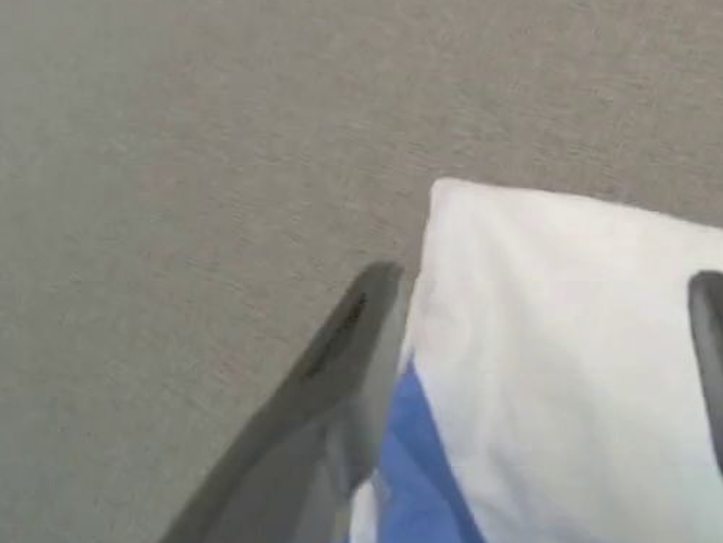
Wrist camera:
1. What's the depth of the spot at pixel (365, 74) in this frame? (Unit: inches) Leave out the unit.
11.6
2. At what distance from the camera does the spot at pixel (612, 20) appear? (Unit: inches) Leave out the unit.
9.6
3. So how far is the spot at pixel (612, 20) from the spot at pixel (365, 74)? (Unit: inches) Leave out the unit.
4.1
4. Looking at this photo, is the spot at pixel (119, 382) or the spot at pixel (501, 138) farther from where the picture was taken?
spot at pixel (119, 382)
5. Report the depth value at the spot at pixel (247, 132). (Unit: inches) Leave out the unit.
12.5
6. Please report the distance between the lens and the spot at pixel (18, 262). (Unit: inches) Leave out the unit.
14.6
